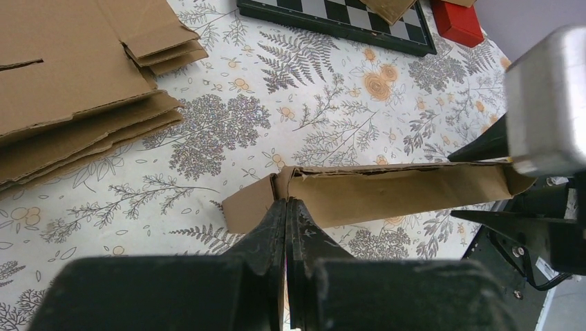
Based on this photo, what's the distance between point (x=258, y=95) and point (x=151, y=19), in millimetres? Just the number. -> 125
Out of point (x=164, y=243) and point (x=258, y=95), which one is the farther away? -> point (x=258, y=95)
How far is point (x=405, y=278) from point (x=164, y=243), in millimetres? Just the number. -> 248
Find the real distance, not the image one, between point (x=134, y=186) and point (x=250, y=223). Measure in millimetres. Just the number. -> 119
Looking from the camera, how much further away is point (x=151, y=19) than point (x=250, y=223), in millimetres? Just the number. -> 80
